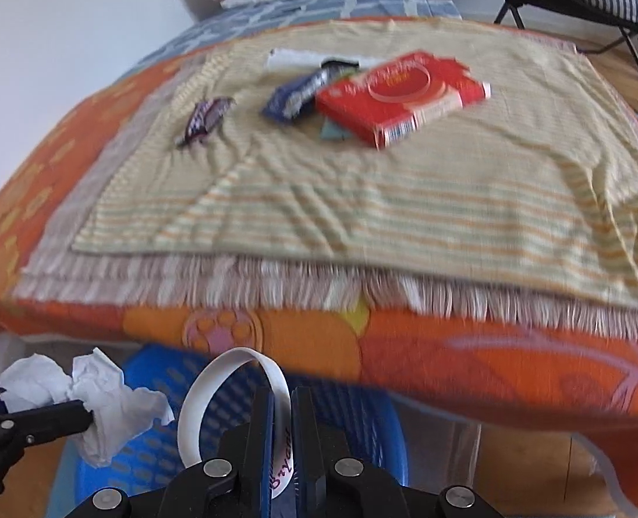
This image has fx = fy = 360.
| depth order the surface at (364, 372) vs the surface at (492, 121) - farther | the surface at (492, 121) |
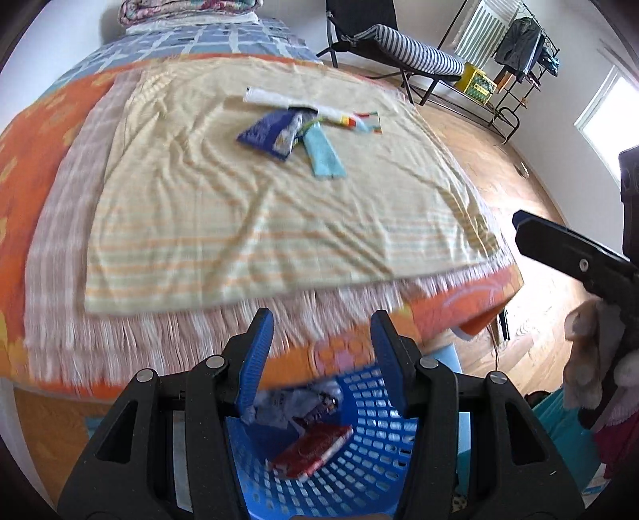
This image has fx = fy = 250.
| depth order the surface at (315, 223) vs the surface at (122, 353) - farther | the surface at (315, 223) |
